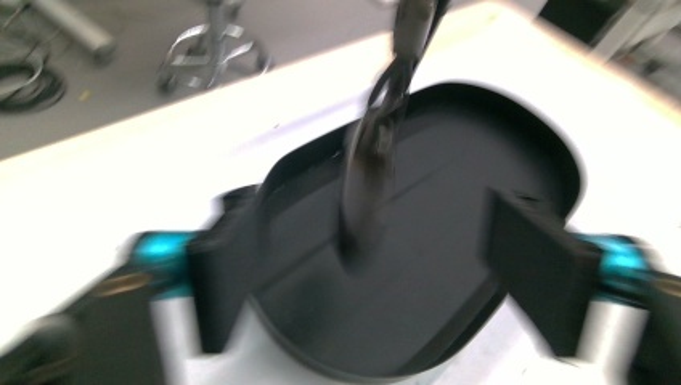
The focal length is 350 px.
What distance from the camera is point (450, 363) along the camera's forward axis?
0.201 metres

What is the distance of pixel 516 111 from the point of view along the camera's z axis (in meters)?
0.328

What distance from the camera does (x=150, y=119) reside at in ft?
0.936

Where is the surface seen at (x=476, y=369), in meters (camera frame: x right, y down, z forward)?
(0.079, 0.103, 0.201)

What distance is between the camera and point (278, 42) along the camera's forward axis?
53.67 inches

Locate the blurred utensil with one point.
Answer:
[373, 161]

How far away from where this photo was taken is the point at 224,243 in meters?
0.072

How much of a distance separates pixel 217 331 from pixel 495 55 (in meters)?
0.467

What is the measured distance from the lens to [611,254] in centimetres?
7.0

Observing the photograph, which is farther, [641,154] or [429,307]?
[641,154]

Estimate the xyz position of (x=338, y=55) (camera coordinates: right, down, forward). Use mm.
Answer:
(-3, -154, 390)

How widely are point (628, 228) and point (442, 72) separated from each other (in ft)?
0.749

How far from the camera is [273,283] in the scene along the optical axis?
0.679ft

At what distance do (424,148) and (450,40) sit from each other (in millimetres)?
207

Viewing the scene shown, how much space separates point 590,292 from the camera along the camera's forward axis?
67 mm

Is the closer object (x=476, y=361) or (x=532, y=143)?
(x=476, y=361)

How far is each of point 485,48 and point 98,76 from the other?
3.996 feet

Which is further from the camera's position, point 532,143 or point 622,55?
point 622,55
